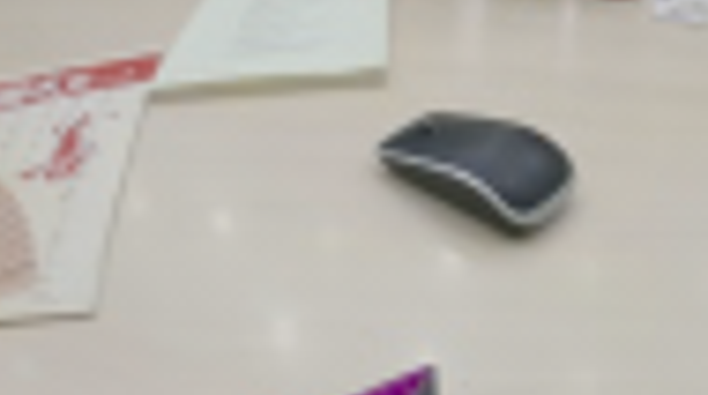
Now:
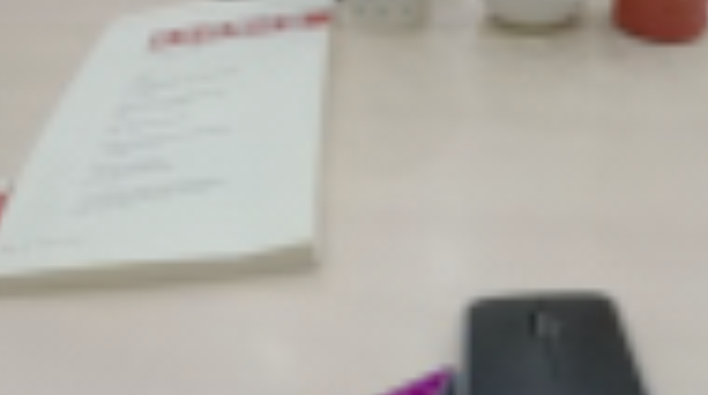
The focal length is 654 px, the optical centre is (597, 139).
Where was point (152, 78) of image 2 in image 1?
out of view
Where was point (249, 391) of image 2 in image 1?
[342, 132]
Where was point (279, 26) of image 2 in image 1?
out of view
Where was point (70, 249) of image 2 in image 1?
[224, 73]
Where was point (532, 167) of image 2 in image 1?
[515, 49]
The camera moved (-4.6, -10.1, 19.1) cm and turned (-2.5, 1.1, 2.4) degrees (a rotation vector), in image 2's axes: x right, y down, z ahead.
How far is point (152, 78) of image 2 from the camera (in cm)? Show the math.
Same point in image 1: out of view, so can't triangulate
Depth by eye ≈ 31.6 cm
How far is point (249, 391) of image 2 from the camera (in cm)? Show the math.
Same point in image 1: (342, 132)
Lens distortion: too large to triangulate
Depth by eye ≈ 18.9 cm
